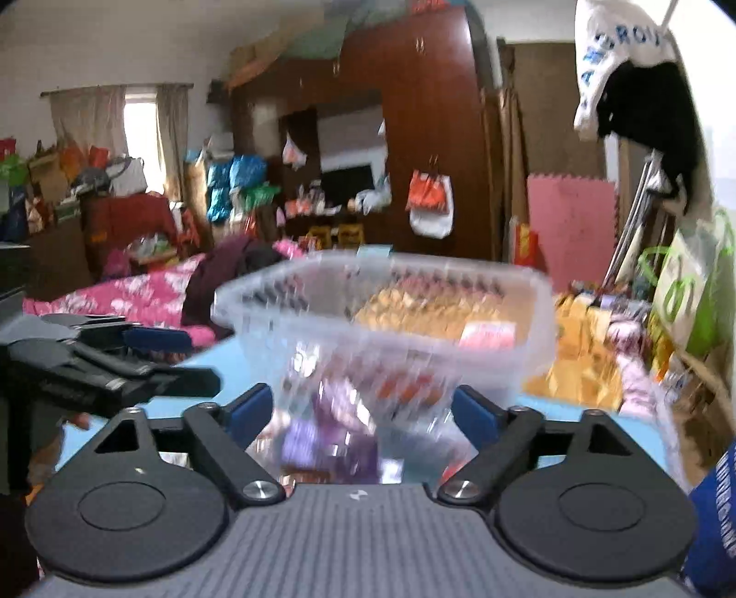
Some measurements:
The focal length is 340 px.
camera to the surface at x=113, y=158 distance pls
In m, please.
The surface at x=113, y=158 sits about 2.31 meters away.

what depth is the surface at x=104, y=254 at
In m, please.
2.30 meters, roughly.

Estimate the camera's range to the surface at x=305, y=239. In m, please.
About 2.98 meters from the camera.

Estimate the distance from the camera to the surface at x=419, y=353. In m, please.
0.19 meters.

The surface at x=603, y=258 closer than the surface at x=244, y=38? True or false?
true

